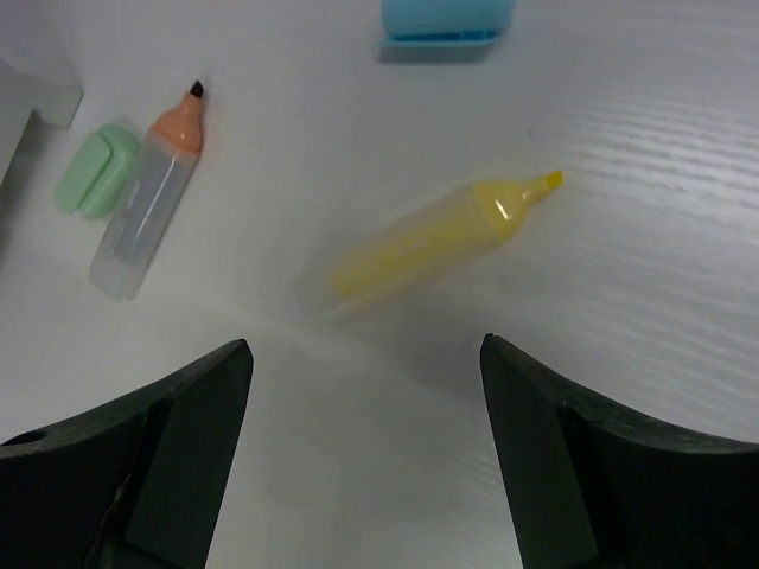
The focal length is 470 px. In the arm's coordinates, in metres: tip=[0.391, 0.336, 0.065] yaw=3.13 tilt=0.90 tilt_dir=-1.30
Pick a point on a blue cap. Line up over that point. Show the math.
Blue cap: at (448, 18)
Where the gripper would land: (396, 336)
Error right in the image ≈ 0.026 m
Error up in the image ≈ 0.103 m
Image right, in the arm's axes = (cos(yaw), sin(yaw)) = (cos(3.13), sin(3.13)) = (-1.000, 0.012)
Image up, in the arm's axes = (-sin(yaw), cos(yaw)) = (-0.012, -1.000)
Move = error right · image right + error up · image up = 0.026 · (-1.000, 0.012) + 0.103 · (-0.012, -1.000) = (-0.027, -0.103) m
Goal = tip + move = (0.391, 0.336) + (-0.027, -0.103) = (0.364, 0.233) m
Length of the move = √((-0.027)² + (-0.103)²) = 0.106 m
Lined up before the move (within 0.02 m)? 0.106 ≥ 0.02, so no
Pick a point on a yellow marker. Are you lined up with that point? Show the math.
Yellow marker: at (427, 243)
Where the gripper would land: (396, 336)
Error right in the image ≈ 0.015 m
Error up in the image ≈ 0.034 m
Image right, in the arm's axes = (cos(yaw), sin(yaw)) = (cos(3.13), sin(3.13)) = (-1.000, 0.012)
Image up, in the arm's axes = (-sin(yaw), cos(yaw)) = (-0.012, -1.000)
Move = error right · image right + error up · image up = 0.015 · (-1.000, 0.012) + 0.034 · (-0.012, -1.000) = (-0.015, -0.034) m
Goal = tip + move = (0.391, 0.336) + (-0.015, -0.034) = (0.376, 0.302) m
Length of the move = √((-0.015)² + (-0.034)²) = 0.037 m
Lined up (within 0.02 m)? 0.037 ≥ 0.02, so no
